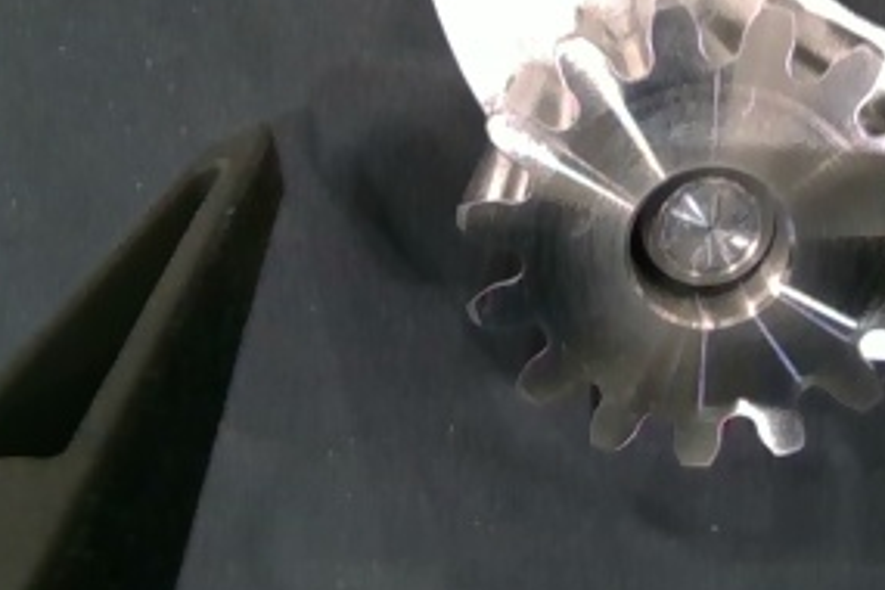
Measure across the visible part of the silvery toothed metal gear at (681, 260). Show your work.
Physical size ≈ 4.5 cm
Edge pixels: (588, 393), (839, 38)
Apparent size = √((839 − 588)² + (393 − 38)²) = 435 px
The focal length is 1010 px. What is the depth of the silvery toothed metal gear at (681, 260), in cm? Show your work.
Distance from the camera = focal length × physical size / apparent size = 1010 × 4.5 / 435 = 10.4 cm
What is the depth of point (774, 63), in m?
0.100
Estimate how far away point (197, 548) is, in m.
0.156
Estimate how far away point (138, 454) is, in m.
0.082
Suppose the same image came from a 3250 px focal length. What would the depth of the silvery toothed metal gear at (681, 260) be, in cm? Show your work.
Distance from the camera = focal length × physical size / apparent size = 3250 × 4.5 / 435 = 33.6 cm
